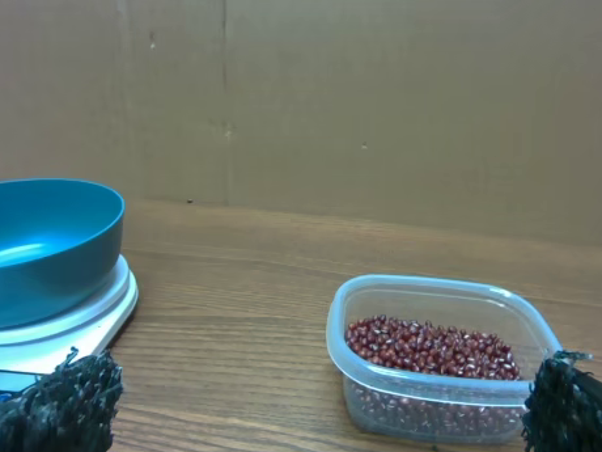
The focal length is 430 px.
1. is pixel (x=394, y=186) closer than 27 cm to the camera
nope
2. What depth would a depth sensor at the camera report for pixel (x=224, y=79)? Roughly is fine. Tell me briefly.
It's roughly 57 cm from the lens.
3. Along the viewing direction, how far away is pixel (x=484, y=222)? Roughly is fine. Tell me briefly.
60 cm, roughly.
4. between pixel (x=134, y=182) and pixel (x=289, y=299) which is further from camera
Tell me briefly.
It would be pixel (x=134, y=182).
